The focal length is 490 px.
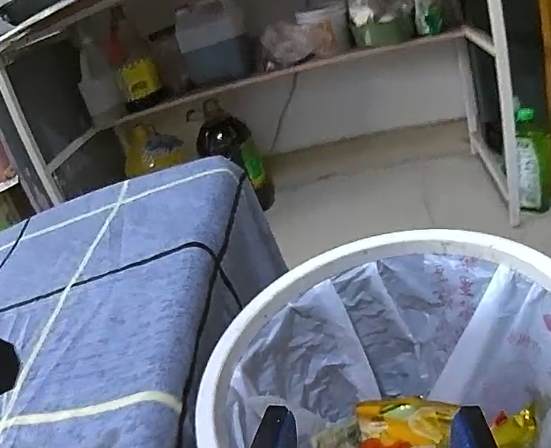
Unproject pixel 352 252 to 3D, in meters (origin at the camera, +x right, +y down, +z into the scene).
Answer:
(0.056, 0.021, 0.352)

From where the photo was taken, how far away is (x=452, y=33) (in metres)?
1.032

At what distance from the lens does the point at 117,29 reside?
1134 mm

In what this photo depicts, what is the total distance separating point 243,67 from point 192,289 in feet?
3.009

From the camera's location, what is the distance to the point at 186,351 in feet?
0.988

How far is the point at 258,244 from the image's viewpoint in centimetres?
51.9

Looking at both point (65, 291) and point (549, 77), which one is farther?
point (549, 77)

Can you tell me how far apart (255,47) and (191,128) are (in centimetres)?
29.2

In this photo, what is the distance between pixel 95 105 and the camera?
1.226 m

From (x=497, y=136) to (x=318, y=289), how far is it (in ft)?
3.115

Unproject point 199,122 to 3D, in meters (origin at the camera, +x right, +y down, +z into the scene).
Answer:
(-0.213, -0.281, 1.323)

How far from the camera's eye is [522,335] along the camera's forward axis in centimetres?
29.1

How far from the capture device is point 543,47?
0.886 metres

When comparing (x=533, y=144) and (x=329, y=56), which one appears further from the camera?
(x=329, y=56)

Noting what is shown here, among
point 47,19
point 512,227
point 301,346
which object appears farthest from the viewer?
point 512,227

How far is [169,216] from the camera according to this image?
1.546ft

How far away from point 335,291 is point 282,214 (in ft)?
3.193

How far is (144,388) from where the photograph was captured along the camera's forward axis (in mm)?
270

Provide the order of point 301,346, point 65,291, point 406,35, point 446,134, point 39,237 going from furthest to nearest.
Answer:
point 446,134
point 406,35
point 39,237
point 65,291
point 301,346

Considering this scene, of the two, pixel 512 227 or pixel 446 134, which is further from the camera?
pixel 446 134

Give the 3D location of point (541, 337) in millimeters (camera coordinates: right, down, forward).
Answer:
(173, 71, 279)

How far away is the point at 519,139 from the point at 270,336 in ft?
2.638

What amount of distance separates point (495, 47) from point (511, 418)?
0.741 metres
